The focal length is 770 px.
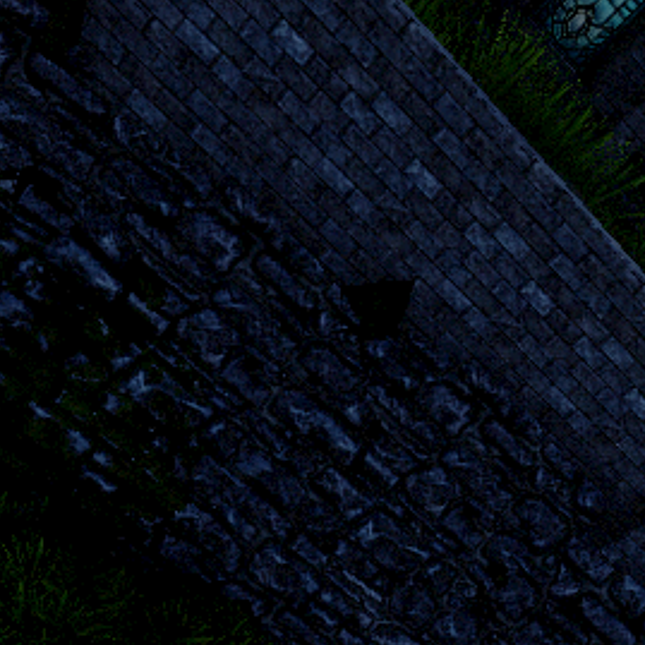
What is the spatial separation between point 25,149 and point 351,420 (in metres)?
3.71

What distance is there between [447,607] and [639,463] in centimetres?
262

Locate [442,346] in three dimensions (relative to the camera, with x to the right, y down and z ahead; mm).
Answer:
(1188, 266, 7429)

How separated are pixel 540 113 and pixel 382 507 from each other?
4.16m

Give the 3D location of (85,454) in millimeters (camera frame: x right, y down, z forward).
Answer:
(-2285, 1373, 8025)

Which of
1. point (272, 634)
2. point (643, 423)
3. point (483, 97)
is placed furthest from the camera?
point (272, 634)

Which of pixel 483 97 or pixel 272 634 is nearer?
pixel 483 97

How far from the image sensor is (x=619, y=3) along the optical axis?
33.5 feet

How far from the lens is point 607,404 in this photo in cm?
723

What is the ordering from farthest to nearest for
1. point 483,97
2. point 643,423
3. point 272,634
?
point 272,634
point 643,423
point 483,97

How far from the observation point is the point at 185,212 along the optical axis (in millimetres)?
7493

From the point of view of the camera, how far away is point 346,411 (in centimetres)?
766

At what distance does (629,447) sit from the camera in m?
7.33

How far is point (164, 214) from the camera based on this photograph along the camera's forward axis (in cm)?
747

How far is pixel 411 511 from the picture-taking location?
308 inches

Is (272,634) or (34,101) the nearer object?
(34,101)

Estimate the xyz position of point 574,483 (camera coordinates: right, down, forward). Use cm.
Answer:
(263, 169, 756)

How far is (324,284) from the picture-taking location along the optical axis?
749 centimetres

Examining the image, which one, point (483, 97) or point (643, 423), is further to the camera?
point (643, 423)

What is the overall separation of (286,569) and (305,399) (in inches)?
74.1

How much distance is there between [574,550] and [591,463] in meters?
1.01

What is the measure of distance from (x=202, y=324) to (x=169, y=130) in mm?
1712

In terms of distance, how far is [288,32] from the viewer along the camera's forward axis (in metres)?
6.84
